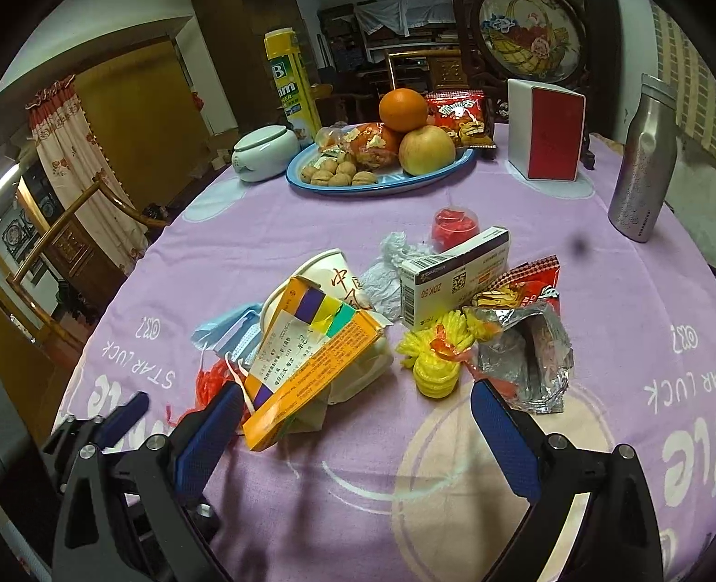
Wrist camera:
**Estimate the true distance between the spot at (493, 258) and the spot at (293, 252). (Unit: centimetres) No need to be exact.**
Approximately 21 cm.

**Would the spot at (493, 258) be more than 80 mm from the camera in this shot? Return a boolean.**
True

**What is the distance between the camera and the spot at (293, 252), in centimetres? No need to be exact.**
Approximately 31 cm.

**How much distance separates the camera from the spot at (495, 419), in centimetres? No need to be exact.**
Approximately 9 cm.

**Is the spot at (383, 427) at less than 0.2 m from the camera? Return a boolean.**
True

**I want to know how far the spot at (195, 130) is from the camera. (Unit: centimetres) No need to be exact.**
Approximately 181 cm.

